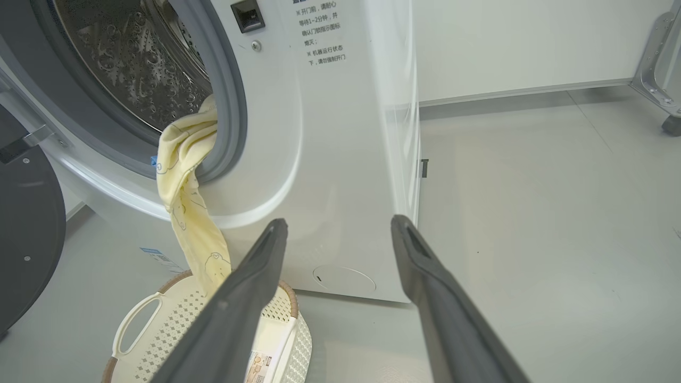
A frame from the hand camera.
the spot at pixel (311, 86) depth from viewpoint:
206 millimeters
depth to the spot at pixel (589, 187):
520 millimeters
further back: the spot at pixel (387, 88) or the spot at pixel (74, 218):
The spot at pixel (74, 218)
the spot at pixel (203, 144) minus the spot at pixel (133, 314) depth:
-67 millimeters
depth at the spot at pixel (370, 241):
328 millimeters
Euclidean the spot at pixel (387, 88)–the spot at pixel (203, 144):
254 millimeters
